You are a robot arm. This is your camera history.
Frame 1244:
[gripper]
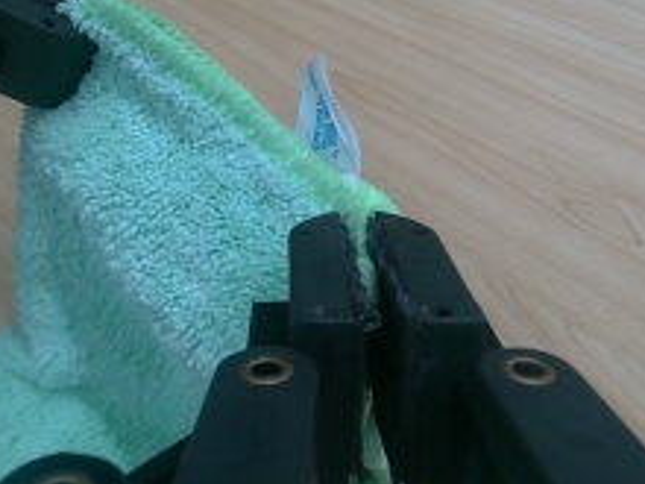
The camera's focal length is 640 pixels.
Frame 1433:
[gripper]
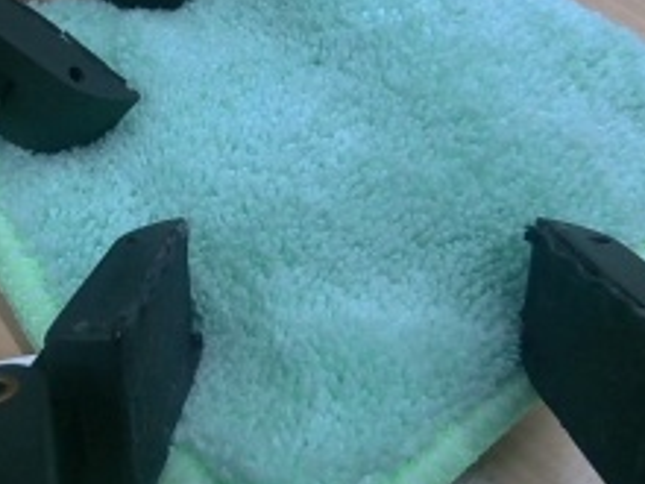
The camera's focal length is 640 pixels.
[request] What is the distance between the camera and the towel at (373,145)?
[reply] About 10.4 cm.
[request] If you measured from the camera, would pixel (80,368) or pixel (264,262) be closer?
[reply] Pixel (80,368).
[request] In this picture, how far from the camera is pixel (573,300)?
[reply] About 8.0 cm.
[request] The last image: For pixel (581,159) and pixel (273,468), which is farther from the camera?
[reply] Pixel (581,159).
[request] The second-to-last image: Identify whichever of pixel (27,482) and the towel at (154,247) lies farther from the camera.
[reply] The towel at (154,247).
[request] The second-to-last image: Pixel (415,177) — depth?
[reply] About 25.8 cm.
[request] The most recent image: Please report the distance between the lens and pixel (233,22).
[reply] About 12.7 cm.
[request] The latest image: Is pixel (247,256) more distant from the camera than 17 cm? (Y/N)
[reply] N.
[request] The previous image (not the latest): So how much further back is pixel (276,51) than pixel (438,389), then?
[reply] About 24.6 cm.
